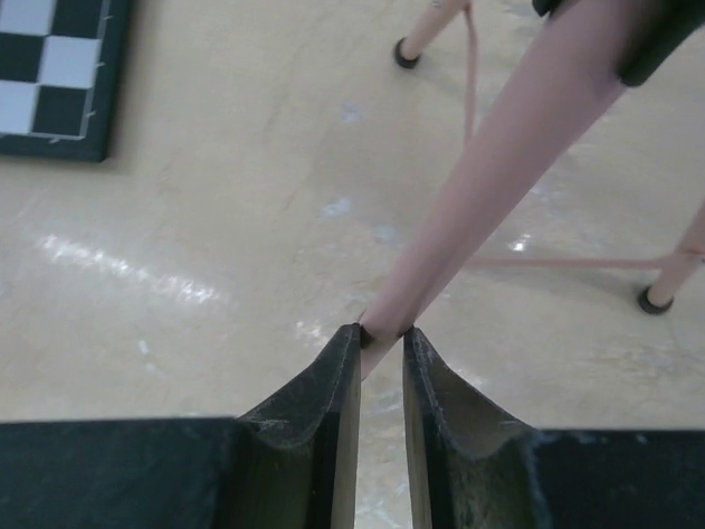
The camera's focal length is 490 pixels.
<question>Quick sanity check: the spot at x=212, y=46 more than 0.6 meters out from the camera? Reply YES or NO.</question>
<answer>NO.</answer>
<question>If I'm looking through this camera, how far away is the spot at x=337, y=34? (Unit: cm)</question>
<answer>It's about 36.0 centimeters away.</answer>
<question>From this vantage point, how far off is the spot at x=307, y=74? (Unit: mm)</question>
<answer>357 millimeters.</answer>
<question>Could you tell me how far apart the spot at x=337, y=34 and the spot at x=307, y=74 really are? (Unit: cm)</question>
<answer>roughly 3.9 centimeters</answer>
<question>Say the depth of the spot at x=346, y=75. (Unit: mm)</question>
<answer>Roughly 355 millimeters from the viewpoint.</answer>
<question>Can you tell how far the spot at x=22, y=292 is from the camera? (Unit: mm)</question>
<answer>Close to 344 millimeters.</answer>
